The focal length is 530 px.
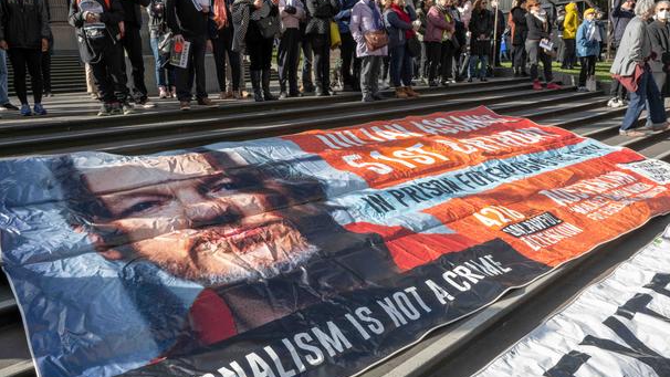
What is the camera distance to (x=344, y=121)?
6803 mm

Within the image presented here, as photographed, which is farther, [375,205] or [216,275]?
[375,205]

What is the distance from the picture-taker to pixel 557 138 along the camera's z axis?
7050mm

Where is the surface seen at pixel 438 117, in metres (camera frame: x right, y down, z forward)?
(1.43, -0.98, 7.26)

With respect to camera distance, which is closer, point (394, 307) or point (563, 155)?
point (394, 307)

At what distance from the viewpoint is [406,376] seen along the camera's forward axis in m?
2.57

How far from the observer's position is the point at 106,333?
2510 millimetres

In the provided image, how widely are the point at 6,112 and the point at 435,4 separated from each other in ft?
23.9

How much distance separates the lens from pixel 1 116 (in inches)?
239

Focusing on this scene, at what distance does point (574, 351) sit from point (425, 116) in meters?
4.81

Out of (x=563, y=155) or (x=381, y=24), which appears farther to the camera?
(x=381, y=24)

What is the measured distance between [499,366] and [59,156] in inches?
137

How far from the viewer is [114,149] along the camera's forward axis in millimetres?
4657

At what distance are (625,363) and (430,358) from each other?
1.00 meters

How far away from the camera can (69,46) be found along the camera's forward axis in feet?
59.2

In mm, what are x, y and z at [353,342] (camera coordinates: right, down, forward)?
(95, 799, 2730)

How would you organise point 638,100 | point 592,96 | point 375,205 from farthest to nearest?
point 592,96, point 638,100, point 375,205

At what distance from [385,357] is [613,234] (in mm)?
2738

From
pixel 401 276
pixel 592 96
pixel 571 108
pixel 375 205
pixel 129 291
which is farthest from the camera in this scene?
pixel 592 96

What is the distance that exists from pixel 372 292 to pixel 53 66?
517 inches

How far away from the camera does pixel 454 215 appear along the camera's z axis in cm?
438

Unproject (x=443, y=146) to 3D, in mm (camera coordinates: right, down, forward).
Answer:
(1243, -479, 5979)

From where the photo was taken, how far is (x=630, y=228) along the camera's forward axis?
4578 millimetres
